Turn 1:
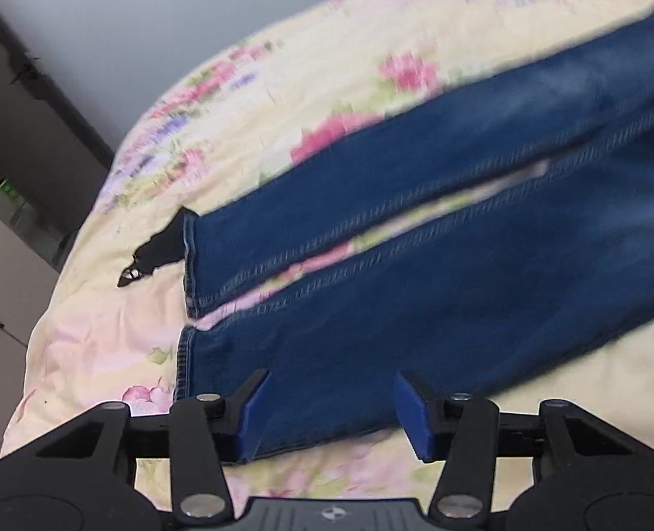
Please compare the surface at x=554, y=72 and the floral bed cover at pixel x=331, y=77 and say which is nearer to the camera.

the surface at x=554, y=72

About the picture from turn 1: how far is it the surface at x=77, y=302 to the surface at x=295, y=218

344 millimetres

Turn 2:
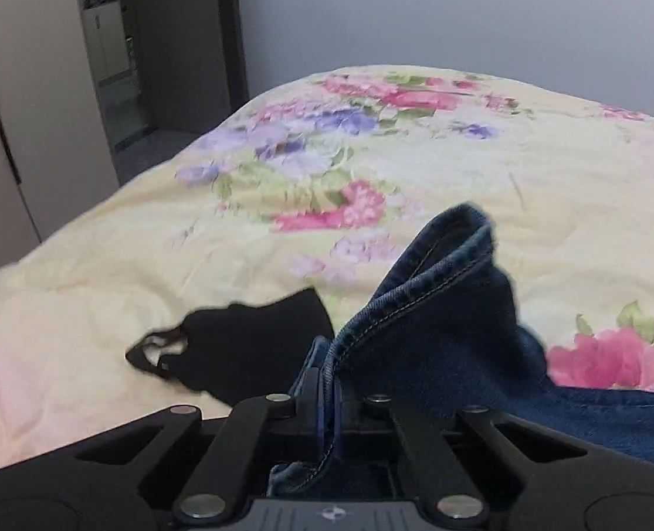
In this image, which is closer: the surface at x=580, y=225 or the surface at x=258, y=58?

the surface at x=580, y=225

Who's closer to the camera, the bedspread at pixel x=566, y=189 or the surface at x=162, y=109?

the bedspread at pixel x=566, y=189

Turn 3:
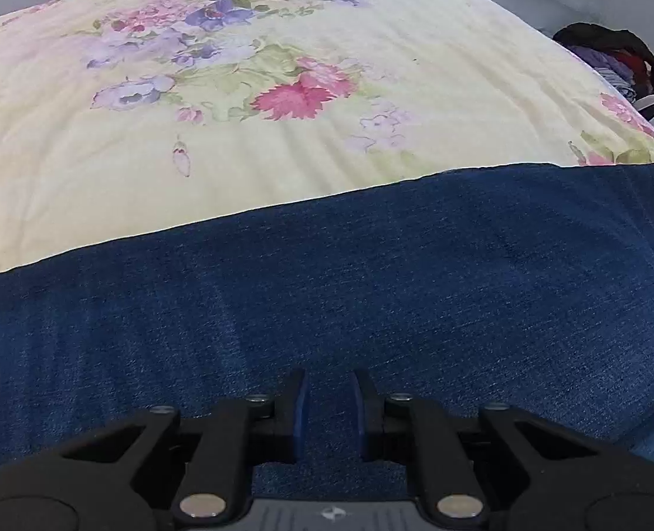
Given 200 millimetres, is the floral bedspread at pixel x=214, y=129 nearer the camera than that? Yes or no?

no

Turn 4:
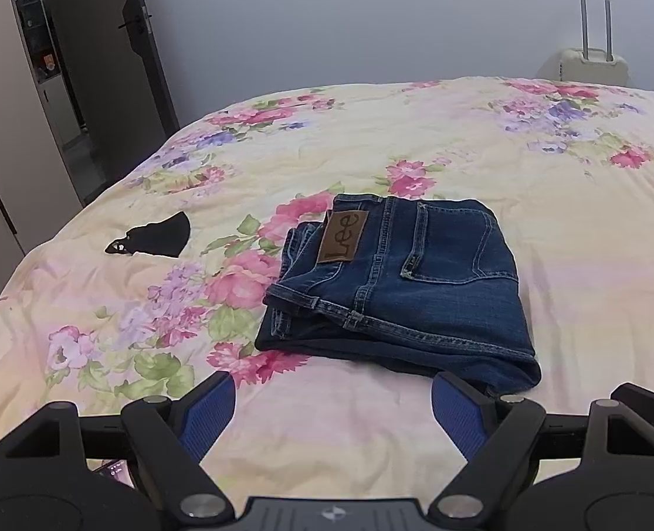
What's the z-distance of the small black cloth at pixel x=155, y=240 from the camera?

664 millimetres

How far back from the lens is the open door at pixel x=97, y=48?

2204 millimetres

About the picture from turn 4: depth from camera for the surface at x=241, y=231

643 millimetres

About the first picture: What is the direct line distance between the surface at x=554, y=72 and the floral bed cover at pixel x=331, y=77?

362 millimetres

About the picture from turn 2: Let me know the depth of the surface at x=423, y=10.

1703 millimetres

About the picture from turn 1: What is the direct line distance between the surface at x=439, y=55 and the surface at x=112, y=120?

2310 millimetres

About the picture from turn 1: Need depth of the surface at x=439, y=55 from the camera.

576 millimetres

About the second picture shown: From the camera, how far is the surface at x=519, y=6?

1514 millimetres

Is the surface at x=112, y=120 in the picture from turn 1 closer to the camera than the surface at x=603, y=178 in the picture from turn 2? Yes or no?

no

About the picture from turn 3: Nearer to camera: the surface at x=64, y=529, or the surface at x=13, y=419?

the surface at x=64, y=529

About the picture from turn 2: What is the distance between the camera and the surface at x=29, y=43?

1018 millimetres

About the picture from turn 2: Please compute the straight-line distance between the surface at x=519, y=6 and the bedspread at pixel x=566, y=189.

1572 millimetres

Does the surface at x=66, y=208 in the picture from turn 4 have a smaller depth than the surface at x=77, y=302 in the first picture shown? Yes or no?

no

